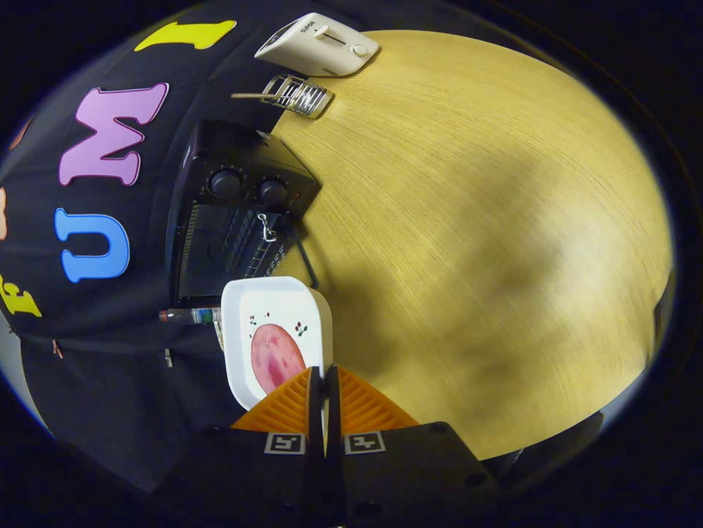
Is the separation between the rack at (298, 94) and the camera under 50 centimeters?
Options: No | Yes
Yes
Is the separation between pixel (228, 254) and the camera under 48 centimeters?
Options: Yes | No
Yes
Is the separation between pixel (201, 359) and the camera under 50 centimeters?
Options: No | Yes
No
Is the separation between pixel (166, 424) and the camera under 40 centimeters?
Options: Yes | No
No
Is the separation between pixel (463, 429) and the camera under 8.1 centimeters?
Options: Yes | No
No
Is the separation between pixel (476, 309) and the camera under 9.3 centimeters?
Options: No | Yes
No
